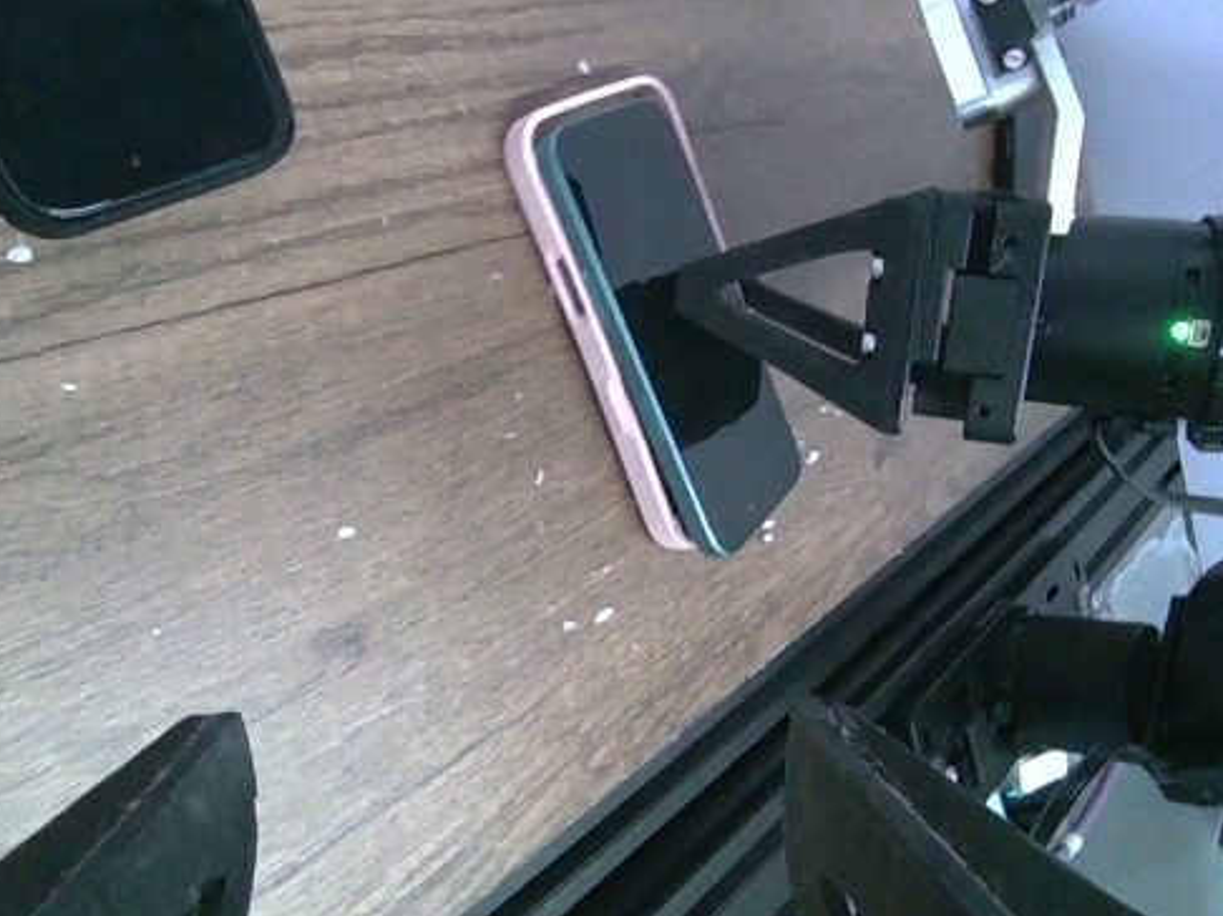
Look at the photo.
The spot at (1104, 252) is 13.1 cm above the table.
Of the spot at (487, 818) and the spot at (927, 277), the spot at (927, 277) is higher.
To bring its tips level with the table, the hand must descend 15.3 cm.
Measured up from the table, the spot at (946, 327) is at 10.1 cm.
